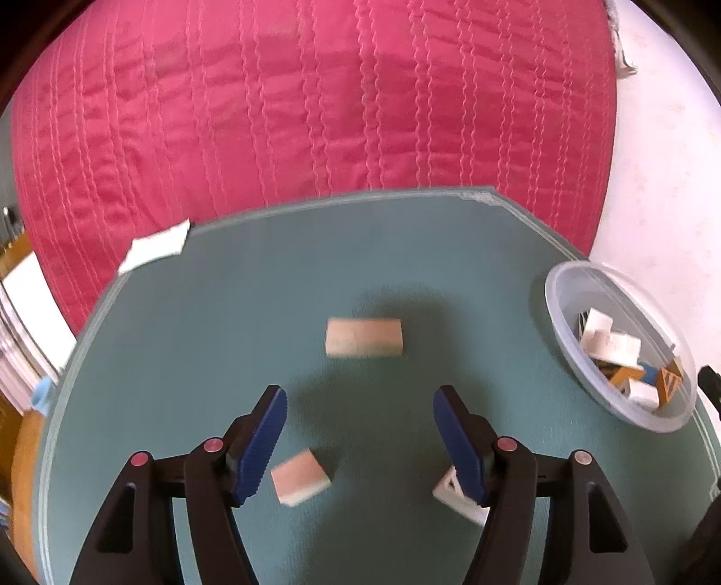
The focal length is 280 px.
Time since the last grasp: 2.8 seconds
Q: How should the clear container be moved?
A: Keep it level and grip it gently by the rim so the pieces inside don't spill.
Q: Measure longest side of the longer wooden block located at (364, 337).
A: about 6.1 cm
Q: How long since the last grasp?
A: The last grasp was 2.8 seconds ago.
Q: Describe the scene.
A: A robot's gripper with two dark fingers reaches over a dull green tabletop with a few small blocks on it. A clear plastic container holding more small pieces sits on the right. A bright pinkish-red quilted cloth hangs behind the table.
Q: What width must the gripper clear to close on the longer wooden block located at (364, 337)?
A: about 3.3 cm
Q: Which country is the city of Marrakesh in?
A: Morocco.
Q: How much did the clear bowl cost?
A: Can't tell from the photo.
